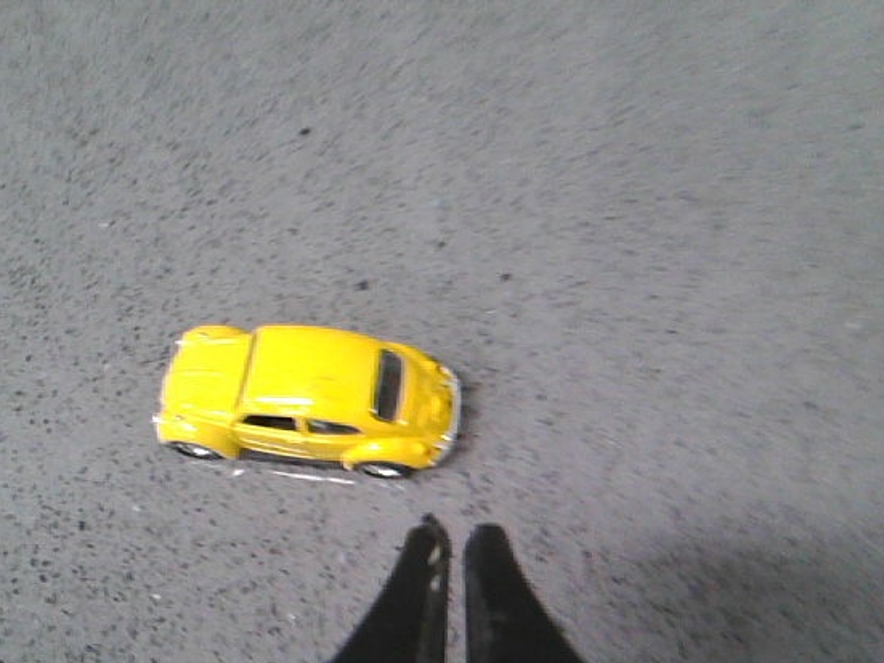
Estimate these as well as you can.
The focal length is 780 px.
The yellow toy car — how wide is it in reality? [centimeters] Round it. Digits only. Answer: 5
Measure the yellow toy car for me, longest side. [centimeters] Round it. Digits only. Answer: 11
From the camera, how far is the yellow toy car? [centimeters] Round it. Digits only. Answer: 27
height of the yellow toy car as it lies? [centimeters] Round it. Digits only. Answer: 4
